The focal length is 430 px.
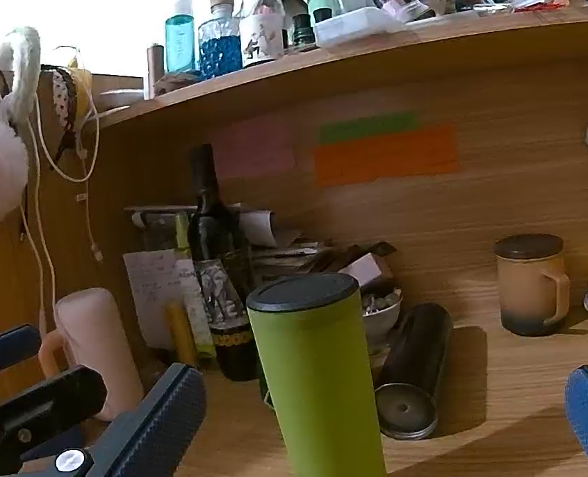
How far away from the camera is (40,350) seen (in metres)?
0.403

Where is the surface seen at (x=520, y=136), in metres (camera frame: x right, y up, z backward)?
(0.292, 0.138, -0.496)

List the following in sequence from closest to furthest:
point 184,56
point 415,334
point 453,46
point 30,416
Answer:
point 30,416
point 453,46
point 415,334
point 184,56

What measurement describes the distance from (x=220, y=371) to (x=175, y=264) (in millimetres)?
159

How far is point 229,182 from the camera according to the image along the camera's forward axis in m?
0.703

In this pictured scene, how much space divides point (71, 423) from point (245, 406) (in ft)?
1.187

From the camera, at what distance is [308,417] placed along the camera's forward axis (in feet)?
0.746

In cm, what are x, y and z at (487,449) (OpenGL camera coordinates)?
(15.3, -17.7, -29.8)

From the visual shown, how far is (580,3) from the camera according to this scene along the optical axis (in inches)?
10.28

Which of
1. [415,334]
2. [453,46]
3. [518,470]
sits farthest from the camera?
[415,334]

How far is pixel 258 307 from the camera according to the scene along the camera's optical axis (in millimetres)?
228

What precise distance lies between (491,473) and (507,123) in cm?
43.0

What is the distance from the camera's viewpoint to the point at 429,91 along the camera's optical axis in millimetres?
534

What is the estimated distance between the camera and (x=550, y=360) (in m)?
0.401

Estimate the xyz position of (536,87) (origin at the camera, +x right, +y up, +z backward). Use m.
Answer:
(0.307, 0.204, -0.469)

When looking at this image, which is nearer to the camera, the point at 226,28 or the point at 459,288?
the point at 226,28

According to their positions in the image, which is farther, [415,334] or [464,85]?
[464,85]

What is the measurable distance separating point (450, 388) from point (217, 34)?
472 mm

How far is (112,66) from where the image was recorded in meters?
0.784

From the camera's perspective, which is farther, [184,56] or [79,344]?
[184,56]

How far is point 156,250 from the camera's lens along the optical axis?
0.633 metres

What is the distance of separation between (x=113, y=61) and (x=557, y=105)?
2.656ft

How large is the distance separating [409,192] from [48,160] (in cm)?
49.2
